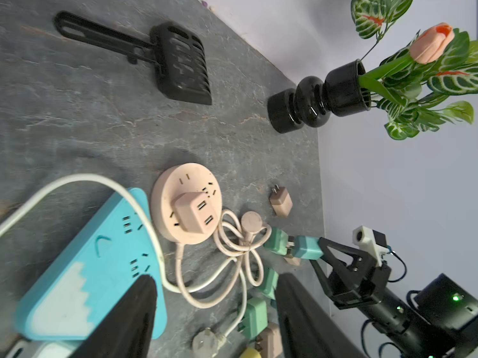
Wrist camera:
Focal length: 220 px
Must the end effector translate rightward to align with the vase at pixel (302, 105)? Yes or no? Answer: Yes
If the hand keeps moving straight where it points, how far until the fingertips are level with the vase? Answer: About 0.380 m, forward only.
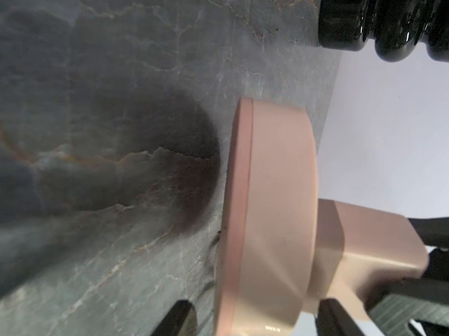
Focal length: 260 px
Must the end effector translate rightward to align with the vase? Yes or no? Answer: Yes
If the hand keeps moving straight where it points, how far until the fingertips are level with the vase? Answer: About 0.242 m, forward only.
